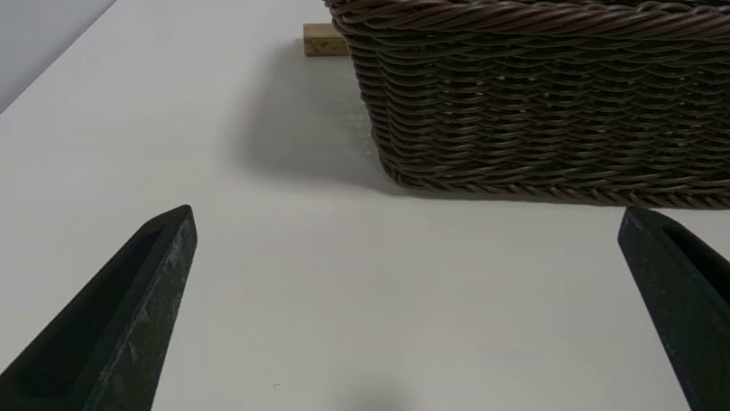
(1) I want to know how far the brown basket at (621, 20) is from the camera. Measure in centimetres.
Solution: 23.1
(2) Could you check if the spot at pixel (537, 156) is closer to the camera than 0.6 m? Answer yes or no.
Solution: yes
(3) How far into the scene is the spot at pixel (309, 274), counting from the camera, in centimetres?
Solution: 27.0
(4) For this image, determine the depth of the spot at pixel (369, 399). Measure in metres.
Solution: 0.222
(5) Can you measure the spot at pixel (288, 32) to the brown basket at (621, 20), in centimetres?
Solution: 28.6
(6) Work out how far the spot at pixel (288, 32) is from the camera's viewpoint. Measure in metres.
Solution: 0.460
